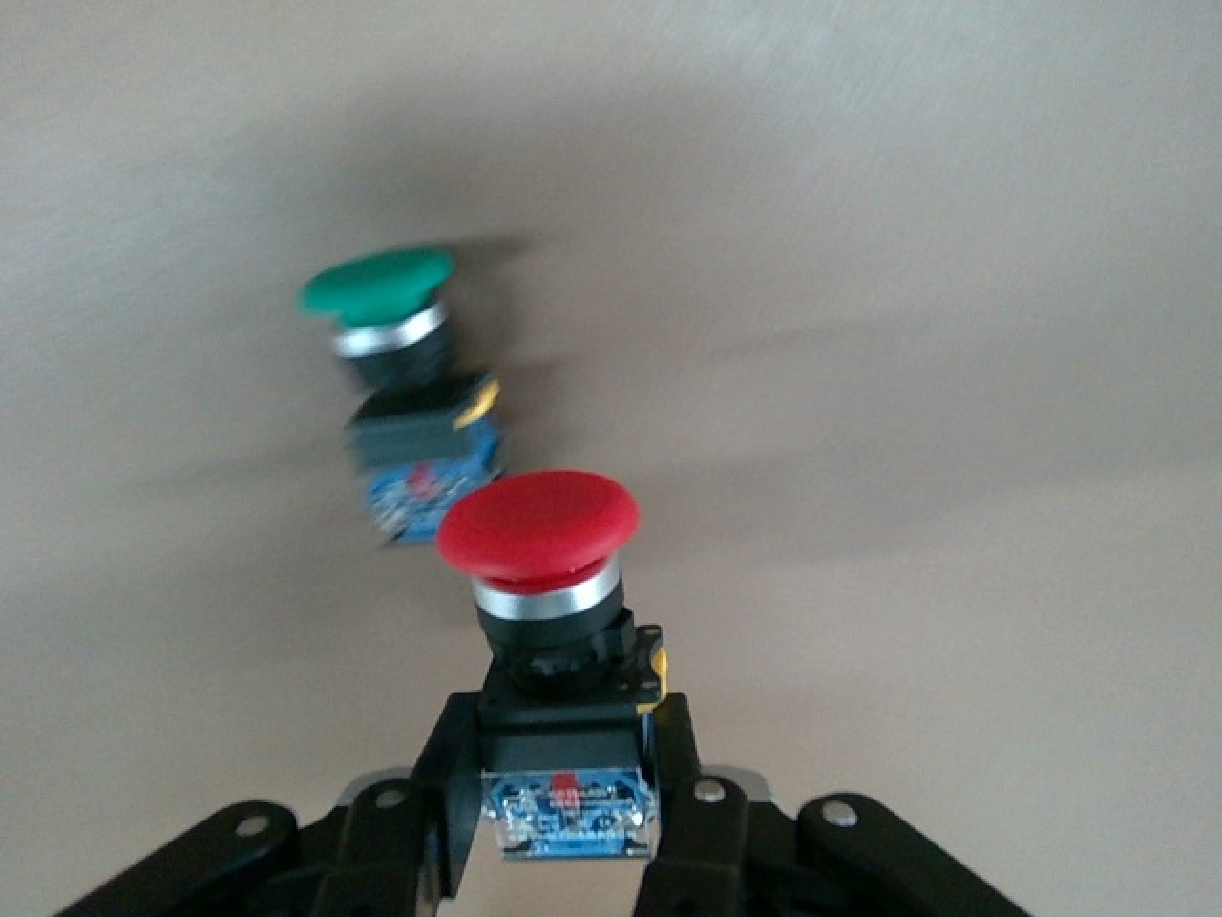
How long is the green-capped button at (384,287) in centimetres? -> 3.8 centimeters
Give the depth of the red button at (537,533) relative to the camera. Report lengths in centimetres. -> 13.3 centimeters
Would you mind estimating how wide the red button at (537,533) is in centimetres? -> 3.7 centimeters
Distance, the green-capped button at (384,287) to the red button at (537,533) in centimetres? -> 8.8 centimeters
